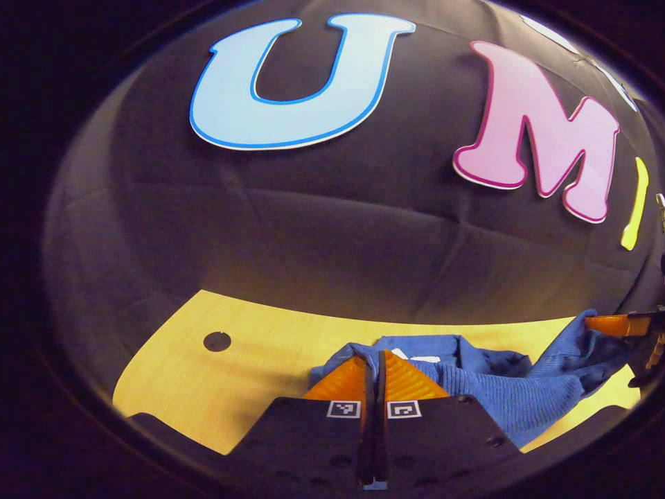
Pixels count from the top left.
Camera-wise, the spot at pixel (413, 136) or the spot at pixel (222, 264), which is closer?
spot at pixel (413, 136)
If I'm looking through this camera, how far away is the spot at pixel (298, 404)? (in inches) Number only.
2.8
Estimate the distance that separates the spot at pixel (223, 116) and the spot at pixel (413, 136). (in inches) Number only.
9.7
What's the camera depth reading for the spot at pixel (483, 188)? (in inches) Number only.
9.2
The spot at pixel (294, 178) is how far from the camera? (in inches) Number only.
10.5
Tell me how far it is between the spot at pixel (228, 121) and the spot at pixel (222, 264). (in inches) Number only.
10.4
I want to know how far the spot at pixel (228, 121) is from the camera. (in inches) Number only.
8.6
